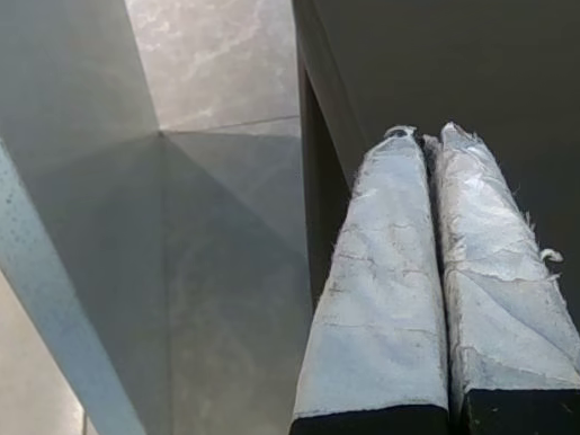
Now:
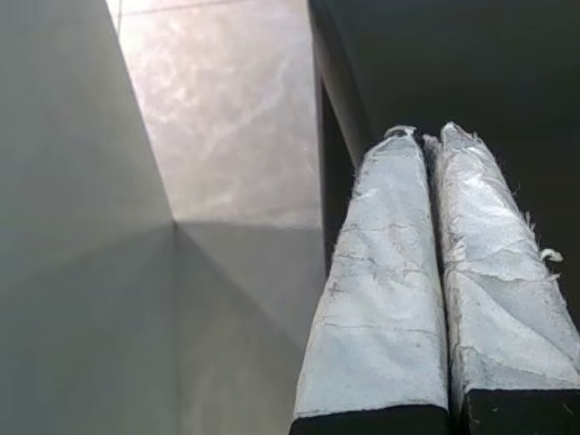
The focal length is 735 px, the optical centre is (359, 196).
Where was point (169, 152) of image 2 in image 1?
[155, 75]
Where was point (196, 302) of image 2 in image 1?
[180, 195]
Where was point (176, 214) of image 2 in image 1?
[162, 125]
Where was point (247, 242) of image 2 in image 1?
[225, 148]
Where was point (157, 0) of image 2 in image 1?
out of view
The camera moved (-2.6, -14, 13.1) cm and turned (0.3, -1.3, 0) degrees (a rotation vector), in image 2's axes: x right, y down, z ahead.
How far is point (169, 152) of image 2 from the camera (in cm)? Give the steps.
Same point in image 1: (155, 75)
Lens distortion: small
Corrected for the turn = (155, 75) rotated by (-0.3, 1.3, 0) degrees = (173, 80)
Shift in y = 80 - 152 = -72 px
Pixels from centre = 80 - 196 = -116 px
Depth = (focal length · move down - pixels from centre · move ahead) / shift = (735 · (-14) - (-116) · 13.1) / (-72) = (-10290 - (-1519.6)) / (-72) = -8770.4 / (-72) = 121.8 cm
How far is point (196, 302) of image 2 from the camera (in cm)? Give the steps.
Same point in image 1: (180, 195)
Lens distortion: small
Corrected for the turn = (180, 195) rotated by (-0.3, 1.3, 0) degrees = (198, 199)
Shift in y = 199 - 302 = -103 px
Pixels from centre = 199 - 196 = 3 px
Depth = (focal length · move down - pixels from centre · move ahead) / shift = (735 · (-14) - 3 · 13.1) / (-103) = (-10290 - 39.3) / (-103) = -10329.3 / (-103) = 100.3 cm
